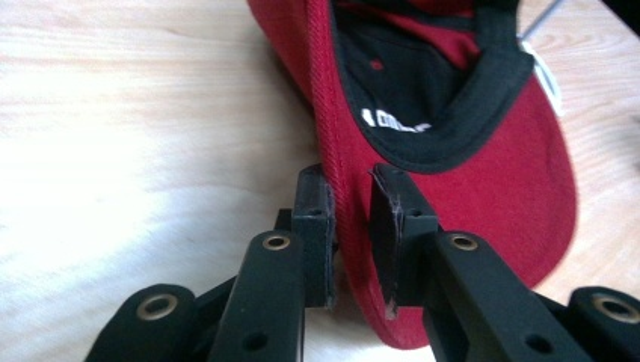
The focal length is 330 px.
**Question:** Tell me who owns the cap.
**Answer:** The photo can't show who owns the cap.

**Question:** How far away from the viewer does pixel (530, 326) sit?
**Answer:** About 50mm.

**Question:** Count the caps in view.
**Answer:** There is one cap in view.

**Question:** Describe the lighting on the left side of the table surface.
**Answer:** The left side of the table is brightly lit, with a pale, washed-out glare.

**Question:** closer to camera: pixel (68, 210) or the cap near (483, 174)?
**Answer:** Pixel (68, 210).

